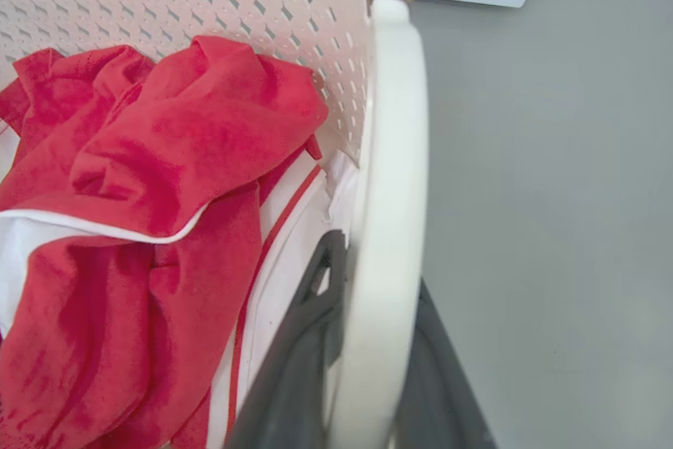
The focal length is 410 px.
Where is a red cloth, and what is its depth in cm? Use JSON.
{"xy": [152, 141], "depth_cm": 17.3}
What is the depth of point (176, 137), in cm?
17.4
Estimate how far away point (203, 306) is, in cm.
19.0
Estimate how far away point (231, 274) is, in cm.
19.5
